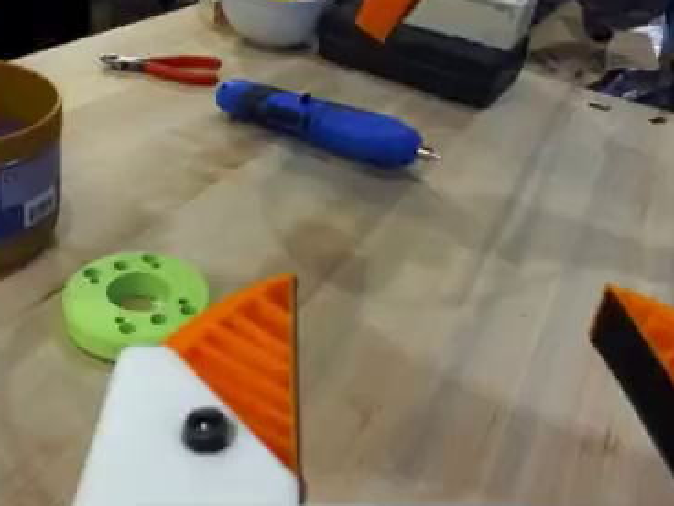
[request] Distance of the spot at (239, 501) from camera < 5.3 centimetres?
[reply] No
[request] I'm trying to tell which is farther from the camera, the spot at (169, 35) or the spot at (385, 477).
[reply] The spot at (169, 35)
[request] At what distance from the camera does the spot at (597, 202) appear?
[reply] Roughly 64.9 centimetres
[request] Which is farther out, the spot at (191, 74) or the spot at (94, 296)?
[reply] The spot at (191, 74)
[request] Depth estimate for the spot at (414, 395), please.
[reply] Roughly 39.5 centimetres
